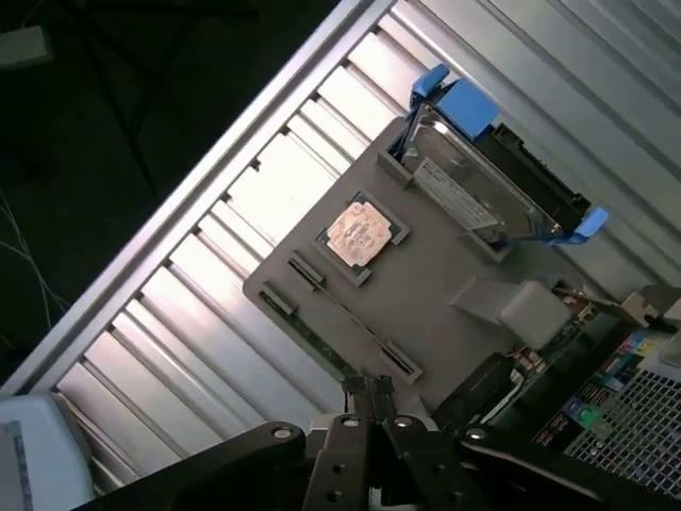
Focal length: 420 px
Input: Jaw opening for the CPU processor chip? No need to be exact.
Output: 2in
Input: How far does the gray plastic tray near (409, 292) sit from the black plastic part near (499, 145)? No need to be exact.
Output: 7in
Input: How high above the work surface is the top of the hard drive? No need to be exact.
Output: 6in
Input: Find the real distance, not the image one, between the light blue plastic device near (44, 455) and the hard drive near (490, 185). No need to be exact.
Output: 16in
